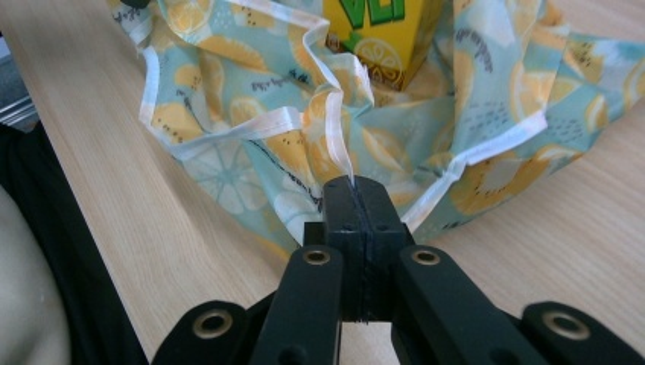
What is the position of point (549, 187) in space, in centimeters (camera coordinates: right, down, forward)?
(12.9, 0.3, 18.6)

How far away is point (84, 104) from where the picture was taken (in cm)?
23.9

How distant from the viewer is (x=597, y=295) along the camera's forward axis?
0.519ft

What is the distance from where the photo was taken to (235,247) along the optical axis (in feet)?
0.59

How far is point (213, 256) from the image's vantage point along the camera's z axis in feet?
0.58

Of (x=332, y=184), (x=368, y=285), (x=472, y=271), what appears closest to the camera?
(x=368, y=285)

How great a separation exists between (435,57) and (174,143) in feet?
0.60

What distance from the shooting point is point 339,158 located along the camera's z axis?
127mm

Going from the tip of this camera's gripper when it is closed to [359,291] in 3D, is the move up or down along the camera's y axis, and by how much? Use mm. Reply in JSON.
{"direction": "down", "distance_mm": 20}

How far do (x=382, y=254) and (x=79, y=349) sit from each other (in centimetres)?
23.8

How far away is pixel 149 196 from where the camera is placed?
0.649 ft

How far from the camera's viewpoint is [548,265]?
0.545 ft

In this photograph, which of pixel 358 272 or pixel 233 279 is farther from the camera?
pixel 233 279

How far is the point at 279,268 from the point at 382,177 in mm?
71

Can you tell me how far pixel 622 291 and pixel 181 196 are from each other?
23.6cm

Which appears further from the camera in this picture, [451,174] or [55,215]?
[55,215]

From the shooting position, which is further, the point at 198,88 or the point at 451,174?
the point at 198,88

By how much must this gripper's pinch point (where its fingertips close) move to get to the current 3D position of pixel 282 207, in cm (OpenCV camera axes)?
(-2.7, 0.5, 3.8)

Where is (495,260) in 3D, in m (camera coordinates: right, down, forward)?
(0.089, 0.040, 0.169)

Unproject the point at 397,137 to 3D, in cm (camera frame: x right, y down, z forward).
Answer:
(4.1, -2.4, 18.0)

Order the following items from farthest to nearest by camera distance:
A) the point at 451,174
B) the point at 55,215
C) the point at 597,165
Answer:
the point at 55,215, the point at 597,165, the point at 451,174

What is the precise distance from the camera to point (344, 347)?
0.500 ft

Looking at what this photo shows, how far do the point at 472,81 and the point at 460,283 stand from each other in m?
0.12

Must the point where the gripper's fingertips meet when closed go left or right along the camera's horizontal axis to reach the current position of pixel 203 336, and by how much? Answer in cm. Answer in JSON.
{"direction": "left", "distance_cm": 2.8}

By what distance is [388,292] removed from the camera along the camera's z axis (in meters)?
0.08

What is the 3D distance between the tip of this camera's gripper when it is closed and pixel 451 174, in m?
0.06

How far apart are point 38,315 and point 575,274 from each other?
1.000ft
